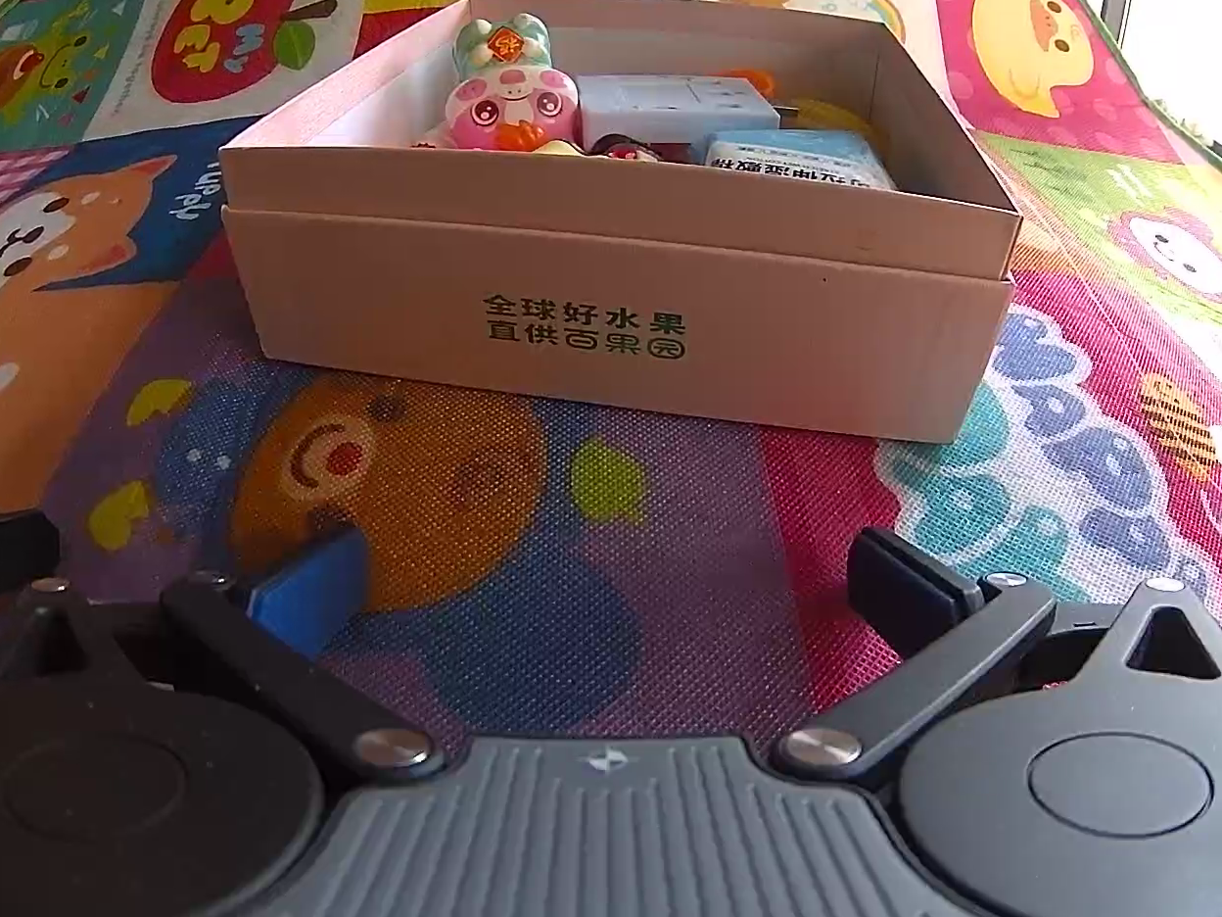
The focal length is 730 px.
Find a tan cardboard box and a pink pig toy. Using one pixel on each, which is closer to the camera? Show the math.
Tan cardboard box: pixel (697, 291), depth: about 16.3 cm
Pink pig toy: pixel (501, 110), depth: about 25.2 cm
Comparison: 16.3 < 25.2
Closer to the camera: tan cardboard box
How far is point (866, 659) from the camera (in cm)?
13.3
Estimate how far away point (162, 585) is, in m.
0.142
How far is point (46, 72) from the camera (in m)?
0.425
